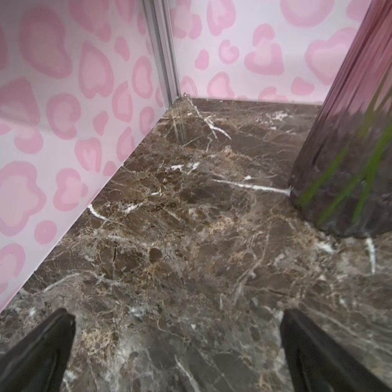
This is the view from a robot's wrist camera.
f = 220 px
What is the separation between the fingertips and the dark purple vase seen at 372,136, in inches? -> 6.8 inches
